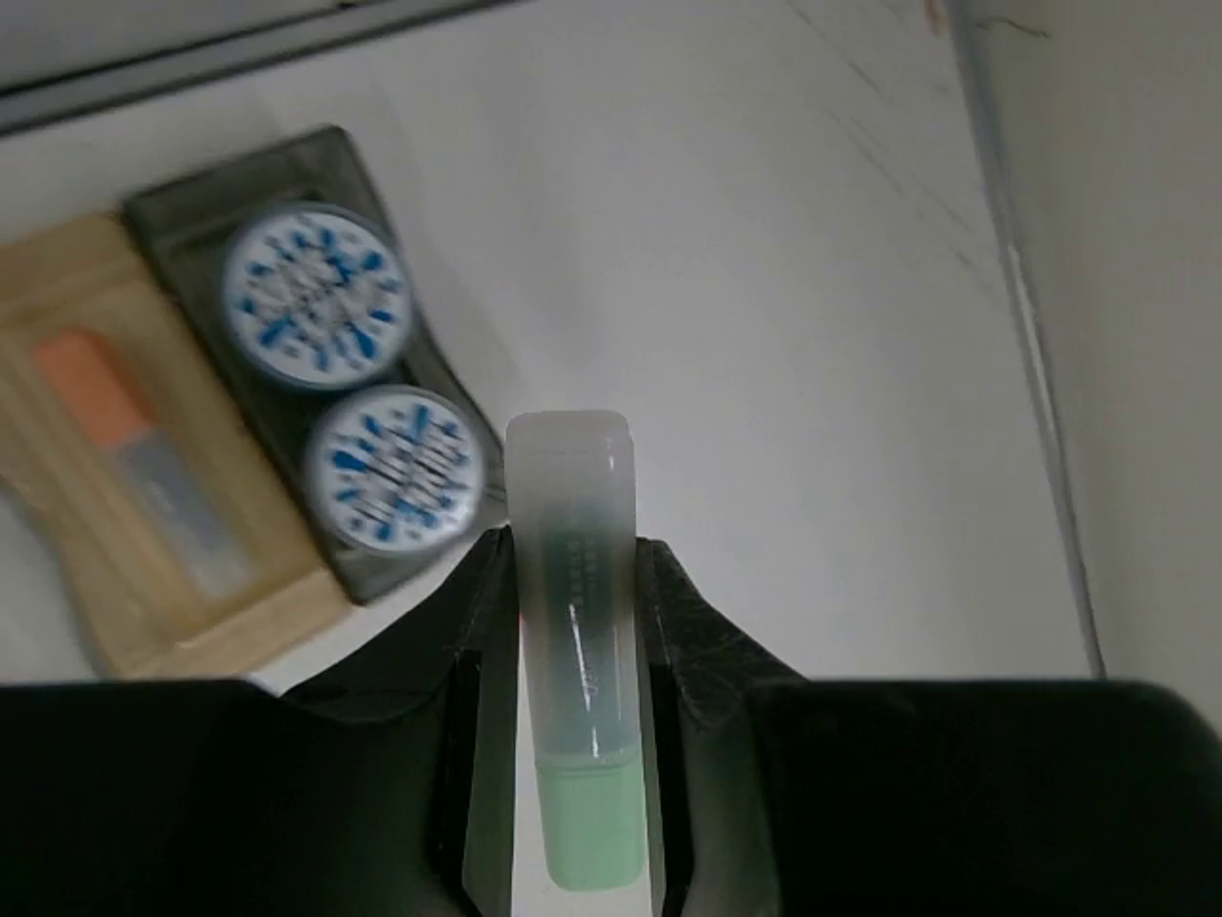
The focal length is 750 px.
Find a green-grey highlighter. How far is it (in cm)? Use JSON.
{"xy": [569, 476], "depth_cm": 13.9}
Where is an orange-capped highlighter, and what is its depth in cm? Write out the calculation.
Position in the image: (79, 363)
Opposite edges: (59, 337), (233, 590)
Span in pixels = √((233 − 59)² + (590 − 337)²) = 307 px
Physical span ≈ 11.8 cm
Depth = focal length × physical span / span in pixels = 750 × 11.8 / 307 = 28.8 cm
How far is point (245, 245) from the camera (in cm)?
24.5
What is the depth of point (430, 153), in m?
0.337
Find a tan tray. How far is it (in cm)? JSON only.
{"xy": [73, 276], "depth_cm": 28.7}
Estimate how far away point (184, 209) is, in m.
0.244
